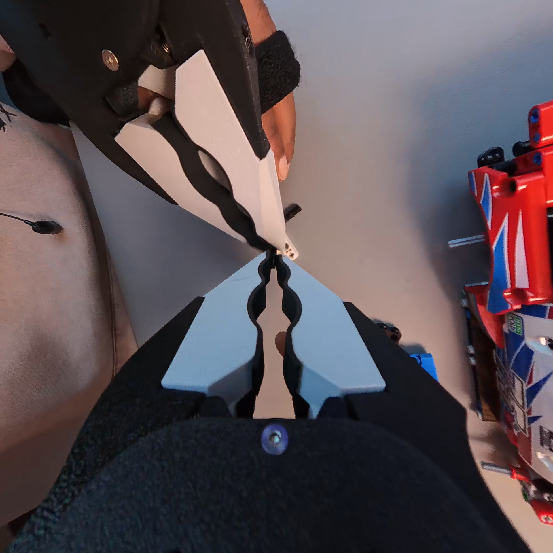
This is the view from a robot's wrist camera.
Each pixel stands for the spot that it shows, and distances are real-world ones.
Could you work out the distance between the spot at (47, 286) and the spot at (23, 134)?
Answer: About 137mm.
Compute the norm of the vector from the spot at (513, 458) to the spot at (41, 99).
Answer: About 469mm.
How far does the spot at (23, 134) lie from the point of view of this shot?
Answer: About 207mm.
The spot at (47, 286) vs the spot at (486, 450): is the first one farther from the camera? Return a boolean.
Answer: True
I need the actual distance from the spot at (126, 252) to the spot at (255, 339), not the on-screen one.
Answer: About 222mm.
